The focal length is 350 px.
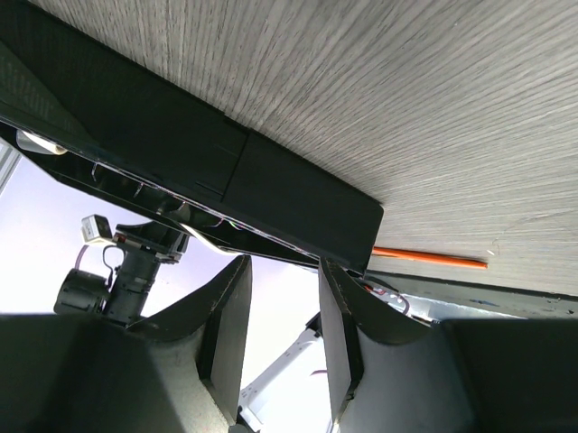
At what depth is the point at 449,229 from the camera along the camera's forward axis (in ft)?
0.780

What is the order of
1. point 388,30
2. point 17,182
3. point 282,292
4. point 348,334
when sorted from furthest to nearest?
point 282,292 → point 17,182 → point 388,30 → point 348,334

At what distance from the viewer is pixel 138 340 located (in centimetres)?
4.3

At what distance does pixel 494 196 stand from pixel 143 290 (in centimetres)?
52.1

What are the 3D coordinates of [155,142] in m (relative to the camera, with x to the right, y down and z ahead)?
(-0.065, -0.036, 0.171)

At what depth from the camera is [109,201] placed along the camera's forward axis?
434 millimetres

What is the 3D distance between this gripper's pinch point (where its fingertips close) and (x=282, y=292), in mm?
878

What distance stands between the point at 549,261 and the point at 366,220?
0.122 meters

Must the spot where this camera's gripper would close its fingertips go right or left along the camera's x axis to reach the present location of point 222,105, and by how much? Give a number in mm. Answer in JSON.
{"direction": "left", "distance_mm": 32}

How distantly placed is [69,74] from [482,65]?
164 millimetres

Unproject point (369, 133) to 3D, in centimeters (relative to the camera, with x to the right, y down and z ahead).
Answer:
(3.5, -3.7, 15.5)

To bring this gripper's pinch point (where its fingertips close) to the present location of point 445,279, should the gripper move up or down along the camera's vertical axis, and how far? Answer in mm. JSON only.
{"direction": "down", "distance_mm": 55}

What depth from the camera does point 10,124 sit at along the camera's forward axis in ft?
0.488

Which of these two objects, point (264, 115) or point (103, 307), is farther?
point (103, 307)

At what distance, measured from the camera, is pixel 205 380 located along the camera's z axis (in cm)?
6.8

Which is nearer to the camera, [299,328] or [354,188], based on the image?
[354,188]

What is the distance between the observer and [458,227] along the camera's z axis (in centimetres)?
22.9

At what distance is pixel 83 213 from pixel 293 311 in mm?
602

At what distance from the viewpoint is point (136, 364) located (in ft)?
0.150

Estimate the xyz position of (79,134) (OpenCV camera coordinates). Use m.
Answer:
(-0.094, -0.036, 0.156)

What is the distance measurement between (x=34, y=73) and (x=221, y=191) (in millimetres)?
95

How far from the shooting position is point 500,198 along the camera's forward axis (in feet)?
0.555

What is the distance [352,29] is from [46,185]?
0.915 m

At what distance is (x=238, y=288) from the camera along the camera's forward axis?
0.106 metres

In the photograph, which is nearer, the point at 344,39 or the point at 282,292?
the point at 344,39

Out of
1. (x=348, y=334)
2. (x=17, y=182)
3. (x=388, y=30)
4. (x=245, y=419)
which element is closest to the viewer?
(x=348, y=334)

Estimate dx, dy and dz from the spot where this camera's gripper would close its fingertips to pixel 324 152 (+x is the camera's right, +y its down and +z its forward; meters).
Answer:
(0.021, -0.053, 0.042)
